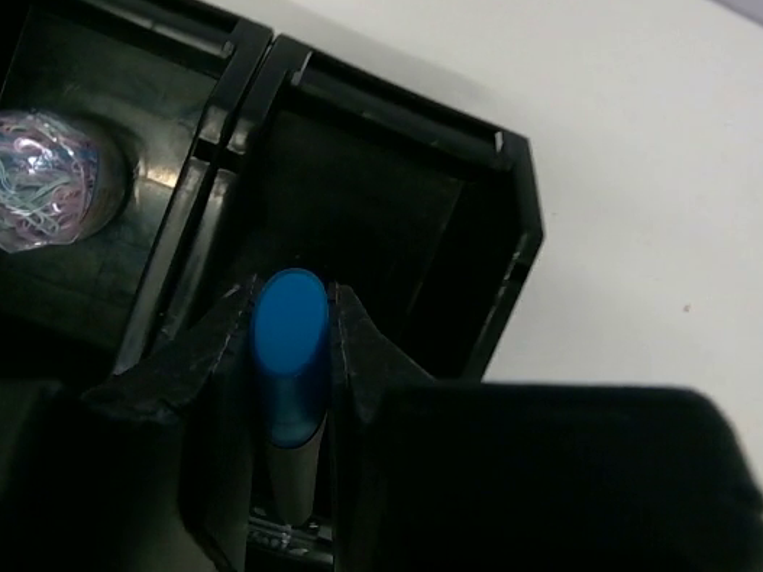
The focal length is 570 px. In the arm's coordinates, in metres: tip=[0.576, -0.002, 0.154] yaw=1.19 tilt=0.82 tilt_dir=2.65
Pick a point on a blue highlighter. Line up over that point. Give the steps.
Blue highlighter: pixel (291, 354)
Spot straight below the gripper: (295, 293)
Gap right in the picture ≈ -0.004 m
Gap up in the picture ≈ -0.005 m
Picture right, in the arm's axes = (cos(yaw), sin(yaw)) = (cos(1.19), sin(1.19)) = (0.372, 0.928)
Picture up, in the arm's axes = (-sin(yaw), cos(yaw)) = (-0.928, 0.372)
Move = gap right × picture right + gap up × picture up = -0.004 × (0.372, 0.928) + (-0.005) × (-0.928, 0.372) = (0.003, -0.006) m
New position = tip + move = (0.576, -0.002) + (0.003, -0.006) = (0.579, -0.008) m
Length of the move = √(0.003² + (-0.006)²) = 0.007 m
Lined up to begin with (within 0.02 m)? 0.007 < 0.02, so yes
